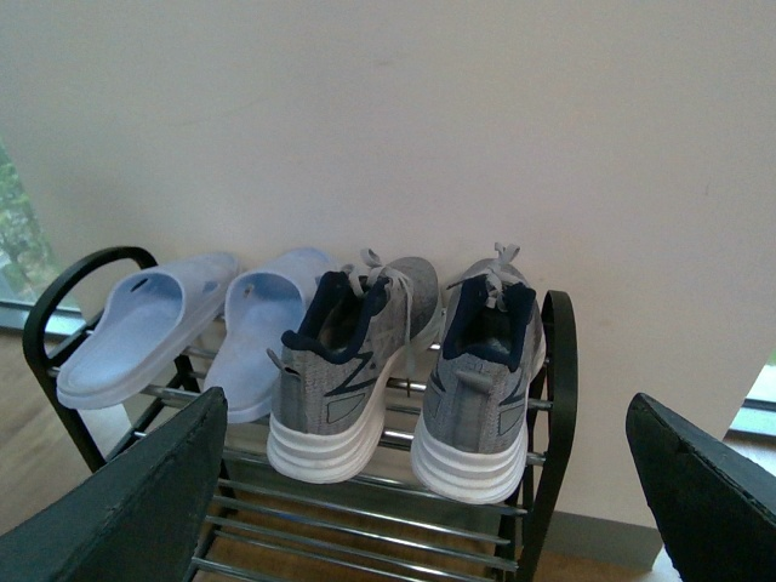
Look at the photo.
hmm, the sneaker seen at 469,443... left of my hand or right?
The answer is right.
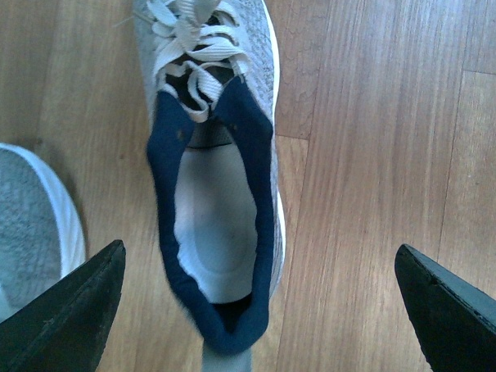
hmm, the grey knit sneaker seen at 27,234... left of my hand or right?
The answer is left.
